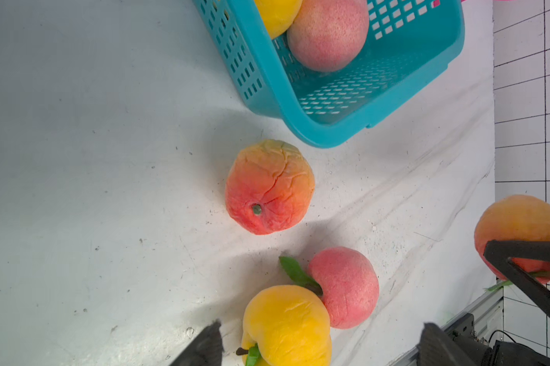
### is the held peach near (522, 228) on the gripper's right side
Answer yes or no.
yes

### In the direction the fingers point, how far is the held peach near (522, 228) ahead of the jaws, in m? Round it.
0.10 m

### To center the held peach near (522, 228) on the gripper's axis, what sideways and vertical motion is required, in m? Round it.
right: 0.16 m / down: 0.03 m

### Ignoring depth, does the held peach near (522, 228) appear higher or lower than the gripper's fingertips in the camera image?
higher

